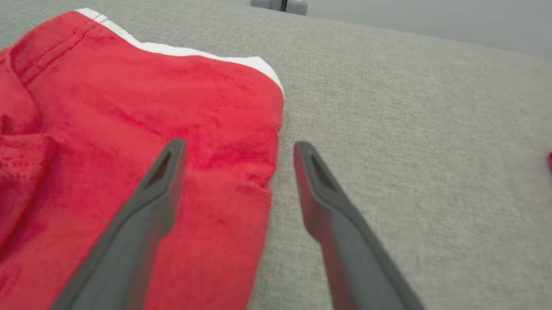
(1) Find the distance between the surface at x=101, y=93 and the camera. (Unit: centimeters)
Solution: 14.2 centimeters
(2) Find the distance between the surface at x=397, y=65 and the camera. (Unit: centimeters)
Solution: 25.1 centimeters
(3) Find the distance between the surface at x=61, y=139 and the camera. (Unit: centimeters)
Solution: 12.9 centimeters
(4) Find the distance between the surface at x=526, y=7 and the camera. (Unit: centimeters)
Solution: 48.5 centimeters
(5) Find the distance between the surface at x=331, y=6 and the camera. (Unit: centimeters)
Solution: 54.8 centimeters
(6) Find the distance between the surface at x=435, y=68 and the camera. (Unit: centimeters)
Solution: 25.6 centimeters
